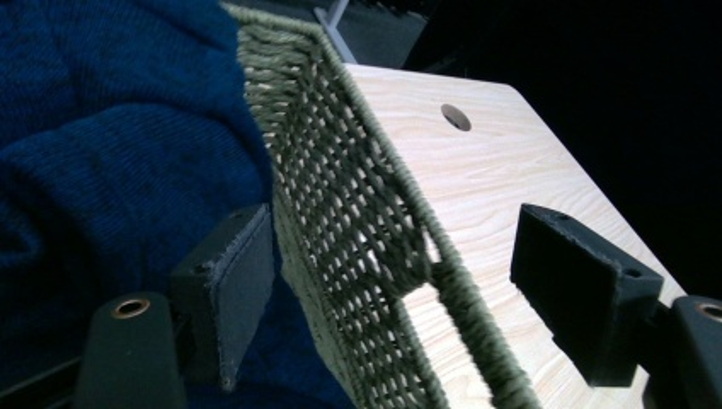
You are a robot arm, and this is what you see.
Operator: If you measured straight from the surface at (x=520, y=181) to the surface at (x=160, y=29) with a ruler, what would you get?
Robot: Approximately 17.4 inches.
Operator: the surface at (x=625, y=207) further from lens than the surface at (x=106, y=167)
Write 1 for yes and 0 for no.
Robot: 1
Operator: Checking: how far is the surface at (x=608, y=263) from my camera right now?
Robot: Roughly 2.7 inches.
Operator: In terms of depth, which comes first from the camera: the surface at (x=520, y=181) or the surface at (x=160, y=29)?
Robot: The surface at (x=160, y=29) is nearer.
